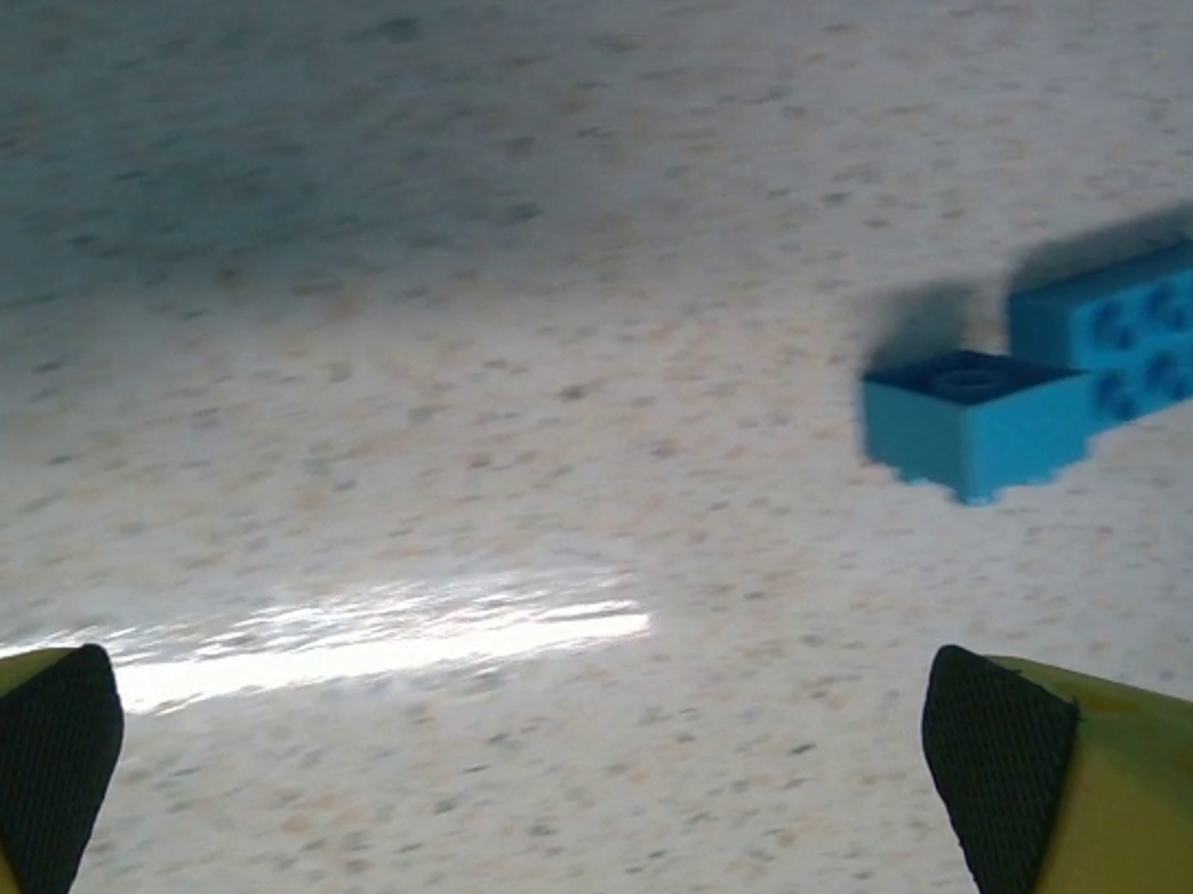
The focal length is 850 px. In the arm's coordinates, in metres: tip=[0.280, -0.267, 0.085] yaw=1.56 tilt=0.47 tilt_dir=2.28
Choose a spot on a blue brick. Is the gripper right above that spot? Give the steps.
Blue brick: pixel (978, 424)
Going straight down, the gripper lands at: (386, 503)
Error right in the picture ≈ 0.109 m
Error up in the picture ≈ 0.014 m
Picture right, in the arm's axes = (cos(yaw), sin(yaw)) = (cos(1.56), sin(1.56)) = (0.011, 1.000)
Picture up, in the arm's axes = (-sin(yaw), cos(yaw)) = (-1.000, 0.011)
Move = error right × picture right + error up × picture up = 0.109 × (0.011, 1.000) + 0.014 × (-1.000, 0.011) = (-0.013, 0.109) m
Target = tip + move = (0.280, -0.267) + (-0.013, 0.109) = (0.267, -0.158) m
Length of the move = √((-0.013)² + 0.109²) = 0.110 m
Lined up (within 0.02 m)? 0.110 ≥ 0.02, so no
